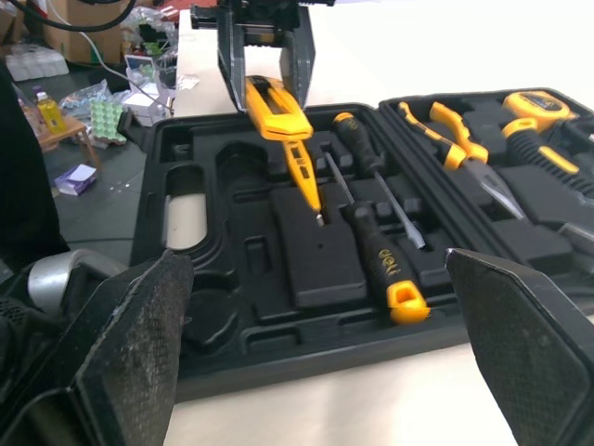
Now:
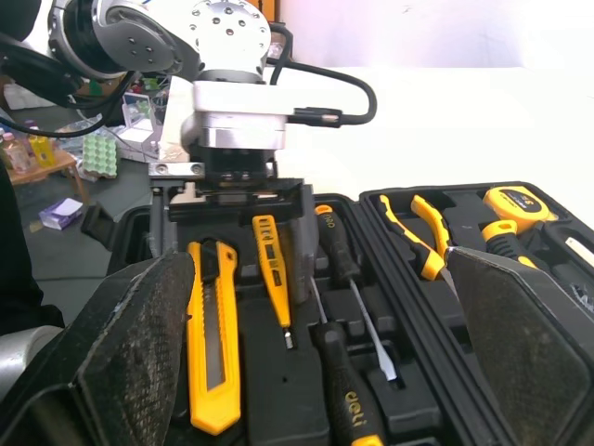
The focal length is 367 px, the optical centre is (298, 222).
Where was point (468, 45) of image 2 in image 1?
out of view
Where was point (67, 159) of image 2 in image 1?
[77, 124]
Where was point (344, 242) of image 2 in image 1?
[367, 141]
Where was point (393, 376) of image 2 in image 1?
[422, 244]
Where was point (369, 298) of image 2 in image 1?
[395, 185]
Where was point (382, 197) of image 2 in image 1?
[402, 104]
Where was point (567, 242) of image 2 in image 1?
[589, 136]
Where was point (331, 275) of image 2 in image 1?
[356, 170]
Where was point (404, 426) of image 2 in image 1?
[434, 280]
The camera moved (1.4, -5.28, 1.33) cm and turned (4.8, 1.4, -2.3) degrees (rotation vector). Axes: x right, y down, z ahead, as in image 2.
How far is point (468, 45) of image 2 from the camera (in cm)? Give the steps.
In image 1: out of view, so can't triangulate
Estimated depth ≈ 94.3 cm
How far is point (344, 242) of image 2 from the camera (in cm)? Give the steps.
In image 1: (367, 141)
Lens distortion: small
With the camera's turn undone = (367, 141) rotated by (-4.8, -1.4, 2.3) degrees = (359, 176)
Parallax in y = 176 − 242 = -66 px
Pixels from centre = 176 − 222 = -46 px
Depth = (focal length × move down − pixels from centre × move ahead) ÷ parallax = (367 × (-5.28) − (-46) × 1.33) ÷ (-66) = (-1937.76 − (-61.18)) ÷ (-66) = -1876.58 ÷ (-66) = 28.4 cm
